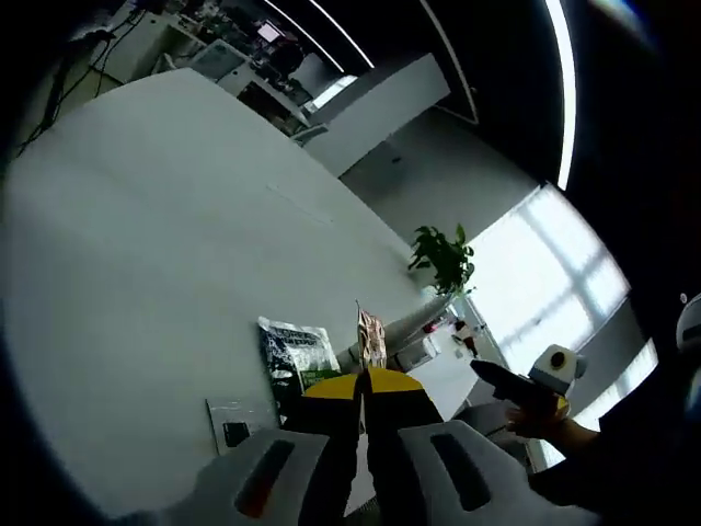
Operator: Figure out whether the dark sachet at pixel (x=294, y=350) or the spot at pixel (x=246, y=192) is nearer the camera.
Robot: dark sachet at pixel (x=294, y=350)
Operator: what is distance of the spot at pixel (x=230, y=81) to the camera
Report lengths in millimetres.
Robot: 1324
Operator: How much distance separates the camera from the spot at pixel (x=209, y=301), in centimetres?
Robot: 20.1
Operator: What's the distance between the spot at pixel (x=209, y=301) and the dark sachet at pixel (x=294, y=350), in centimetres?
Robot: 11.1
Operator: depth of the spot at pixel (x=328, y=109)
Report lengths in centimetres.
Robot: 262.7
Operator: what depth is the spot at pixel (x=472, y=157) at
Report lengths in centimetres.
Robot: 274.5
